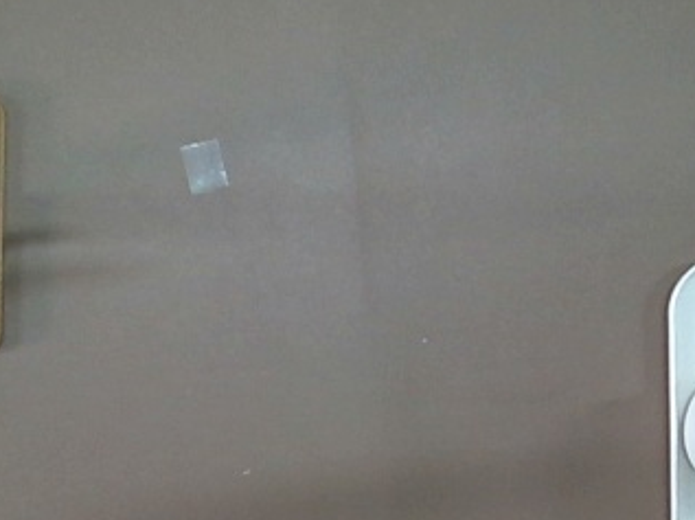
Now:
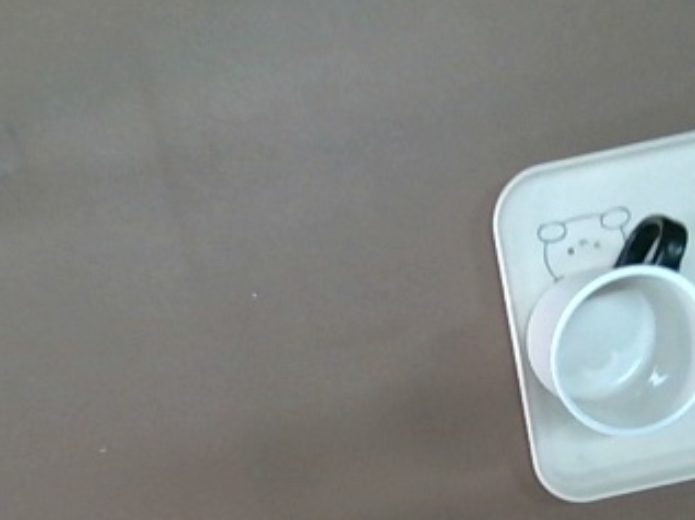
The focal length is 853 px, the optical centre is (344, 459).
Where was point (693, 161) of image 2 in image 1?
out of view
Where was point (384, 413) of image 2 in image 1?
[532, 474]
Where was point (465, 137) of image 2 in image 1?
[654, 217]
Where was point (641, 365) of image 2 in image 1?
out of view
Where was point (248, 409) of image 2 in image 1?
[399, 451]
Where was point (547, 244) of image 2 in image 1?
out of view
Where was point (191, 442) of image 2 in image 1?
[337, 476]
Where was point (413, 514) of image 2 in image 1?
out of view
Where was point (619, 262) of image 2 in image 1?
out of view
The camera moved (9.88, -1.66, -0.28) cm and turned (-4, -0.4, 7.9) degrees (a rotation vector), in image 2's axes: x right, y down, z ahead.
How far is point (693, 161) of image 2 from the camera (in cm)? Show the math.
In image 1: out of view, so can't triangulate
Depth by eye ≈ 53.0 cm
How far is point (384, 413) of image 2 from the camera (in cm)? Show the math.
In image 1: (532, 474)
Lens distortion: small
With the camera's turn undone = (532, 474) rotated by (4, 0.4, -7.9) degrees = (535, 388)
Disparity in x = 535 - 384 = 151 px
Pixels from centre = 535 - 344 = 191 px
Depth = (focal length * move right - pixels from centre * move ahead) / disparity = (853 * 9.88 - 191 * (-0.28)) / 151 = (8427.64 - (-53.48)) / 151 = 8481.12 / 151 = 56.2 cm
